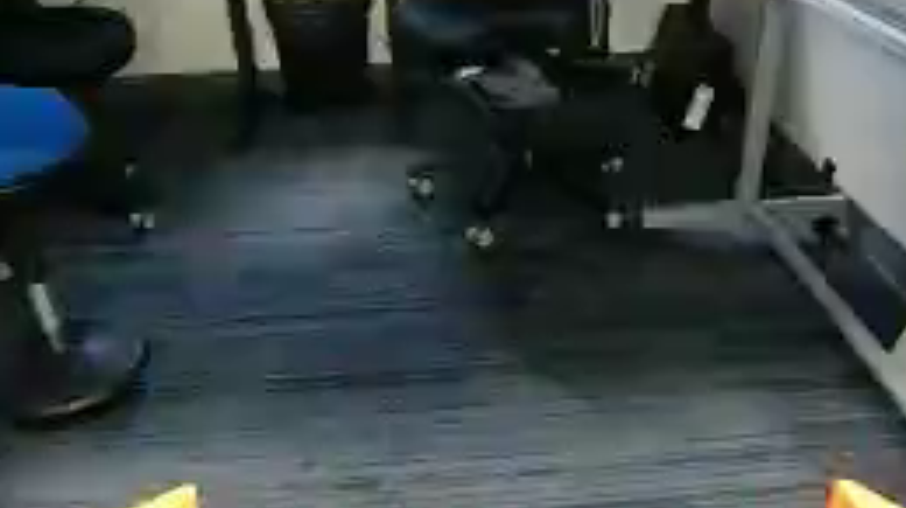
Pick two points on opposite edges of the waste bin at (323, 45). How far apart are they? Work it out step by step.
True span ≈ 31.0 cm
Edges: (278, 45), (365, 45)
Apparent span = 365 - 278 = 87 px
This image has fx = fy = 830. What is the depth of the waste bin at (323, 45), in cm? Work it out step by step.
Depth = focal length · true span / apparent span = 830 · 31.0 / 87 = 295.7 cm
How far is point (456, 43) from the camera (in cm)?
193.7
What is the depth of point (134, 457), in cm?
151.8
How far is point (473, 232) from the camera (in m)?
2.161
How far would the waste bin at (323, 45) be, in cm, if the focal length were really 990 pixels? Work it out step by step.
Depth = focal length · true span / apparent span = 990 · 31.0 / 87 = 352.8 cm
